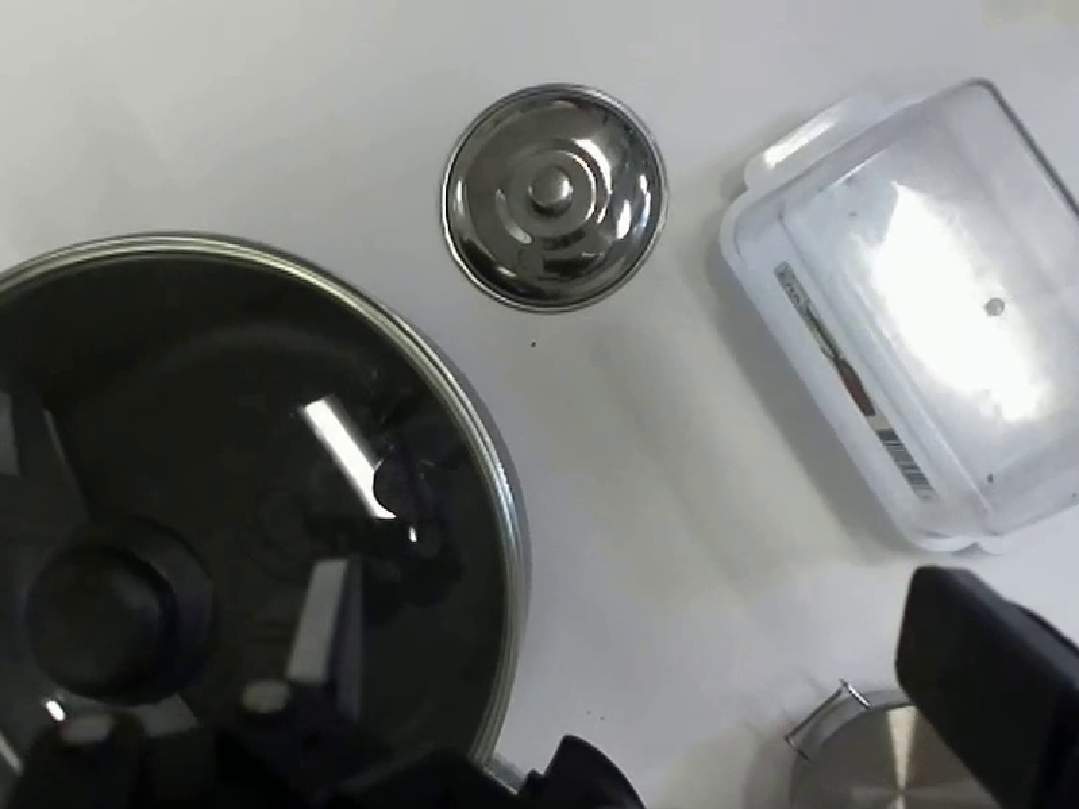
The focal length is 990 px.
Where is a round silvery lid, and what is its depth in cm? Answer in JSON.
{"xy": [557, 187], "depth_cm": 41.7}
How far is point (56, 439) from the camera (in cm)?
44.0
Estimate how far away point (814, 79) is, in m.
0.40
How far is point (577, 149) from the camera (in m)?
0.42
